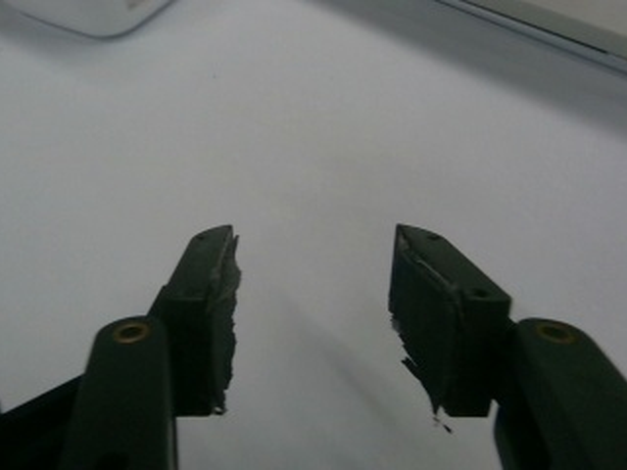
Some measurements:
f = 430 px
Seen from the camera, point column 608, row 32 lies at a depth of 20.8 cm.
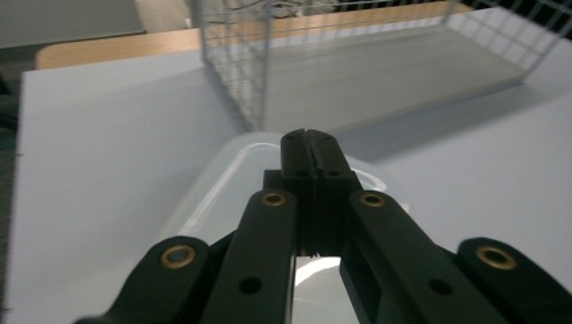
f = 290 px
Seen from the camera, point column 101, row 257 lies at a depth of 18.2 cm.
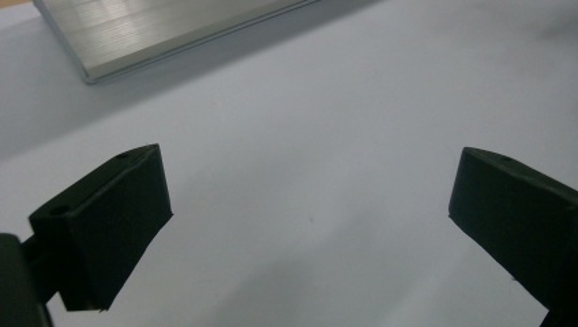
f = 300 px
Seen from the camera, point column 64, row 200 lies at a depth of 6.3 cm.
